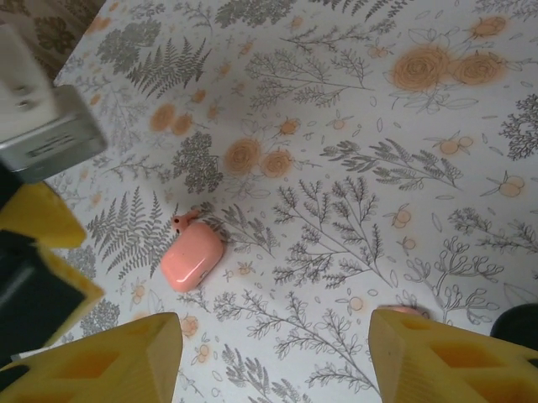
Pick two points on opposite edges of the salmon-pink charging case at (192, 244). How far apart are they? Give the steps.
Real size: about 5.6 cm
Endpoints: (162, 269), (211, 230)
Size in the image = sqrt((211 - 162)^2 + (269 - 230)^2) = 63 px
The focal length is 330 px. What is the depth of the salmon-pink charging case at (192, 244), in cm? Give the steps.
Depth = focal length * real size / size in the image = 330 * 5.6 / 63 = 29.3 cm
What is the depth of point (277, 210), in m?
0.282
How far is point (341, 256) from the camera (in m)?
0.242
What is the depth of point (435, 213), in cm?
22.3
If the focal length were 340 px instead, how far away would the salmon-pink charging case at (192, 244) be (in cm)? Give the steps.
Depth = focal length * real size / size in the image = 340 * 5.6 / 63 = 30.2 cm
